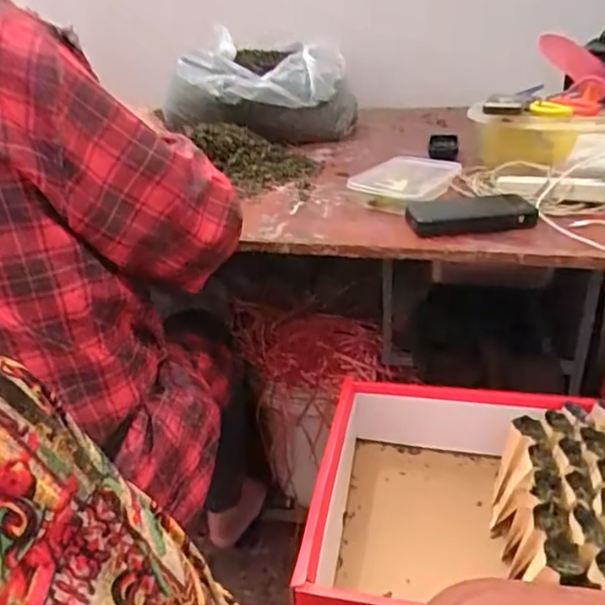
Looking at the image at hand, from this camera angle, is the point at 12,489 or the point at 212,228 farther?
the point at 212,228

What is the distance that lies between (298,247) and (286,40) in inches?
19.89

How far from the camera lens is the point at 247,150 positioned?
101.3 centimetres

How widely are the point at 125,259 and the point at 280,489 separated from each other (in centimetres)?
77.8

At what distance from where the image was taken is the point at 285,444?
1.155m

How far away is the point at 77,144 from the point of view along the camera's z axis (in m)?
0.525

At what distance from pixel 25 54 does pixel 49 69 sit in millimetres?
20

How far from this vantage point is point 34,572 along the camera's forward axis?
19.9 cm

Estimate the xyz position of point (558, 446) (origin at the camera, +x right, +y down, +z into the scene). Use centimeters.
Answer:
(28.3, 15.9, 67.0)

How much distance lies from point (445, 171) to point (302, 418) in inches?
19.75

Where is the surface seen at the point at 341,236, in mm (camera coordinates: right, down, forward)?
(49, -83, 758)

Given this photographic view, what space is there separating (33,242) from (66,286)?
5.3 cm

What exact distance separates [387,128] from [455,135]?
0.706 feet

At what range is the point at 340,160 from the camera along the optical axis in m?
1.039

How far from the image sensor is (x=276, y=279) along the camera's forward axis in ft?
3.907

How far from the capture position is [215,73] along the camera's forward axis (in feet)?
3.382

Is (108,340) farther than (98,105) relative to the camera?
Yes

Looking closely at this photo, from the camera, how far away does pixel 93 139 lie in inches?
20.90

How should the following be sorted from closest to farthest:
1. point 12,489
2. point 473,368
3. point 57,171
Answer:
point 12,489 < point 57,171 < point 473,368

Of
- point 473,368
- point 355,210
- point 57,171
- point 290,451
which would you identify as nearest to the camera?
point 57,171

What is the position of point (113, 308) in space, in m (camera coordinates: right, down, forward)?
(-0.190, 0.006, 0.611)

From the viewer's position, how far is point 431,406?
2.595 feet

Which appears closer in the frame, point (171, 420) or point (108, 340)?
point (108, 340)
